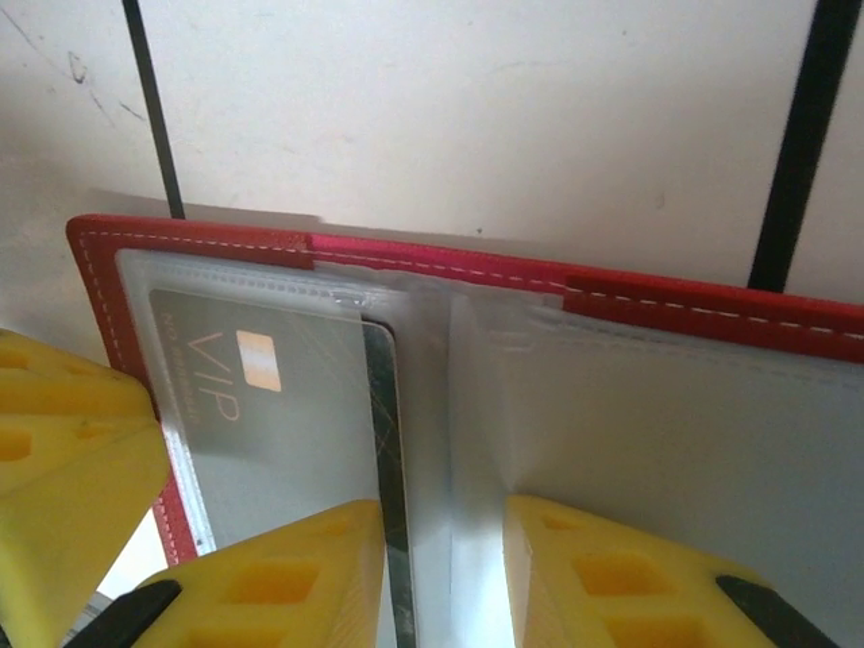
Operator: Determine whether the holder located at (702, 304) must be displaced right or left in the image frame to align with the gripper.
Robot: left
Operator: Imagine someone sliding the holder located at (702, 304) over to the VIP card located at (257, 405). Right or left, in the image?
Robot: left
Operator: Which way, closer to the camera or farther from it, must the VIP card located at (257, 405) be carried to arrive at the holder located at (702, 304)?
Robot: closer
